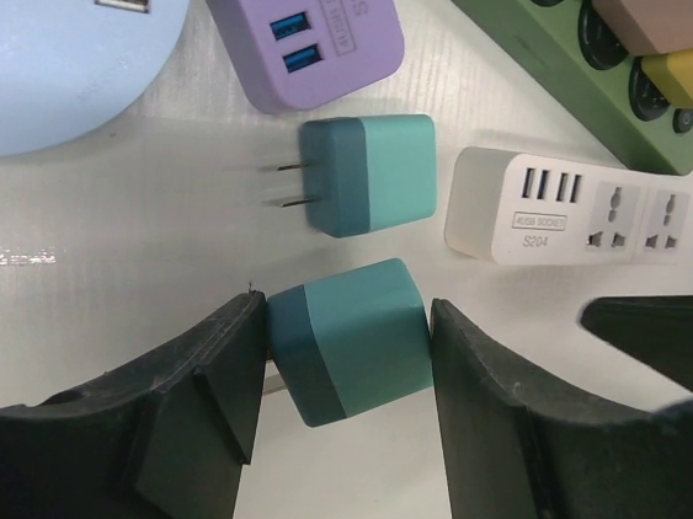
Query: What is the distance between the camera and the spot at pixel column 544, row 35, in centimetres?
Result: The spot at pixel column 544, row 35 is at a depth of 18.9 centimetres.
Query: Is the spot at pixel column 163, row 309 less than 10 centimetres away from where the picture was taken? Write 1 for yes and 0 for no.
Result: 0
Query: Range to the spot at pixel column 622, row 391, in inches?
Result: The camera is separated from the spot at pixel column 622, row 391 by 13.2 inches.
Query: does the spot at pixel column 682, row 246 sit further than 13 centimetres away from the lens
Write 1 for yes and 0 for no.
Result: 1
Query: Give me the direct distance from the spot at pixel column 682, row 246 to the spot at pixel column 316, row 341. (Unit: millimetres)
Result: As the crow flies, the spot at pixel column 682, row 246 to the spot at pixel column 316, row 341 is 242 millimetres.
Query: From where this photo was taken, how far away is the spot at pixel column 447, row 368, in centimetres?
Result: The depth of the spot at pixel column 447, row 368 is 11.5 centimetres.
